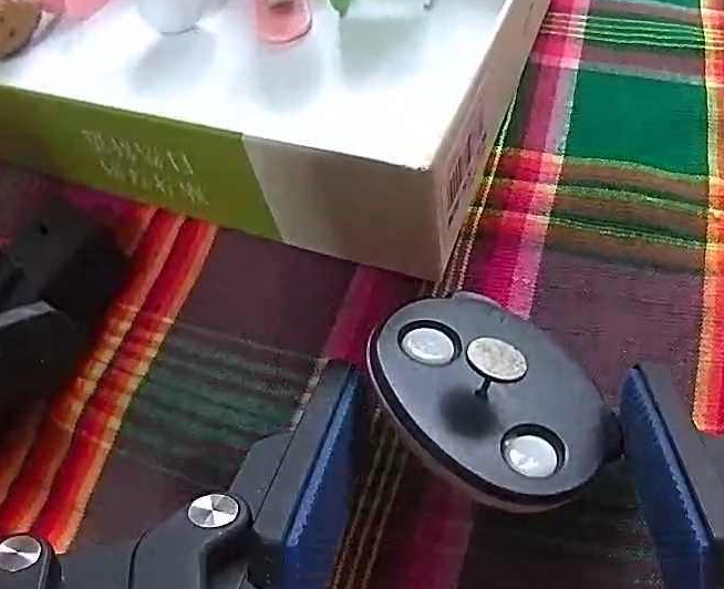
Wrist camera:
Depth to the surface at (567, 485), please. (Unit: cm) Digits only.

10.3

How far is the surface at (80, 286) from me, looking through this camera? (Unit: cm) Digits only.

14.7

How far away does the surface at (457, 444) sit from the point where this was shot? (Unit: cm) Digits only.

10.4

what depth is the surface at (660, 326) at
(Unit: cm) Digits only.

13.1

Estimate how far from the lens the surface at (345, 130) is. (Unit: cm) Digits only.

17.3

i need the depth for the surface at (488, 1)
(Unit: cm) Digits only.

19.5

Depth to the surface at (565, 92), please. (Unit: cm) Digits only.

17.1

